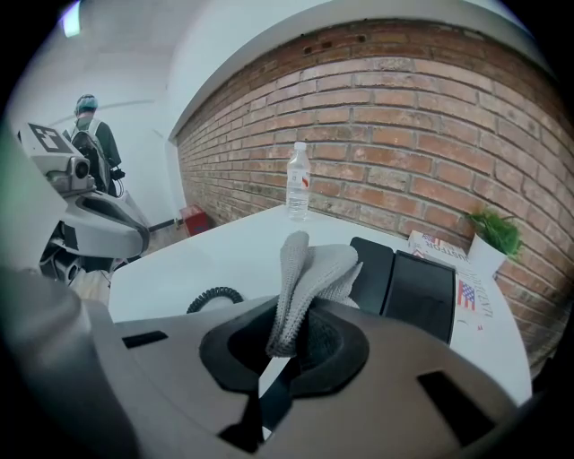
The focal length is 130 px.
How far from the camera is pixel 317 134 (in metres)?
0.396

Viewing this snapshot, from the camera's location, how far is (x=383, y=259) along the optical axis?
0.113m

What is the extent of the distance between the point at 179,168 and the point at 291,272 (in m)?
2.684

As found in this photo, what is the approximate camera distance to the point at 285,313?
0.258 feet

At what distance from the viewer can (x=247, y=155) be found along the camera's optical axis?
2.109ft

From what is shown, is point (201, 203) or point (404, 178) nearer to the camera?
point (404, 178)

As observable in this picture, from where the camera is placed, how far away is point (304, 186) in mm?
364

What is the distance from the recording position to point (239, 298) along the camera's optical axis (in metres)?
0.163

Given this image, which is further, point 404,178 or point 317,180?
point 317,180

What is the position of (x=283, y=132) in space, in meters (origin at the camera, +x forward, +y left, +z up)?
(0.470, 0.017, 0.382)

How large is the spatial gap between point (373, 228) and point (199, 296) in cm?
46.6

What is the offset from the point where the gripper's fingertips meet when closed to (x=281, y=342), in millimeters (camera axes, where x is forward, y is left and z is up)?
(-34, -2, -21)

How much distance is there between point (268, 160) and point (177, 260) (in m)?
0.522

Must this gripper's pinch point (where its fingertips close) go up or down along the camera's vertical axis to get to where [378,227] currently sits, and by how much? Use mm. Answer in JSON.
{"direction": "up", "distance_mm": 57}

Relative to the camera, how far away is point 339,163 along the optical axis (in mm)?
389

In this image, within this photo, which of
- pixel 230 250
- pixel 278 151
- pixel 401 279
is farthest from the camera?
pixel 278 151

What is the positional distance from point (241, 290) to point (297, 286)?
134mm

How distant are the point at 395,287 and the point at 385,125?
41.0 cm

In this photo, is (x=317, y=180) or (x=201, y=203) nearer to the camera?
(x=317, y=180)

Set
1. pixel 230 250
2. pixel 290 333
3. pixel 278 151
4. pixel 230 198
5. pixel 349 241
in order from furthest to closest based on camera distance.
pixel 230 198
pixel 278 151
pixel 349 241
pixel 230 250
pixel 290 333

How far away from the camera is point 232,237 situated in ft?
1.084

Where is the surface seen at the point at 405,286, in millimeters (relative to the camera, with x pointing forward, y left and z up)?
(91, -103, -51)

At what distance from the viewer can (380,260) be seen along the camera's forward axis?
0.373 ft

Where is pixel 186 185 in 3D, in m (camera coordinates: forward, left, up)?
(1.714, 1.545, 0.658)

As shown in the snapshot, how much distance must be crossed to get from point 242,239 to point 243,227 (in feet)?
0.230

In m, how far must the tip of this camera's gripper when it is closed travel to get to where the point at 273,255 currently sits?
0.167

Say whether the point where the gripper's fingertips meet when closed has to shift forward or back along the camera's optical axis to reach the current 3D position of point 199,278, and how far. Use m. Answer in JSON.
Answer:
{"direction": "forward", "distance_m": 0.098}
